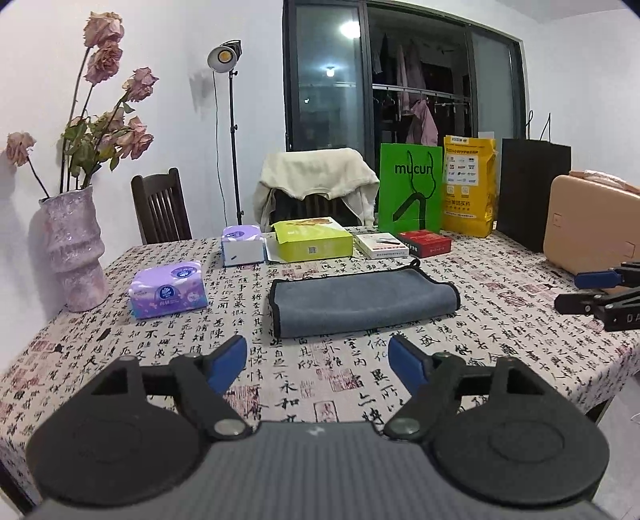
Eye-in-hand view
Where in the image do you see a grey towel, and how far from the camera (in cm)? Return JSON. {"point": [362, 302], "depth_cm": 44.8}
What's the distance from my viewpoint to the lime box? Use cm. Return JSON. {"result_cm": 66.6}
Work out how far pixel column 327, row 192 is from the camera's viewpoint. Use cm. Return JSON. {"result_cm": 158.8}
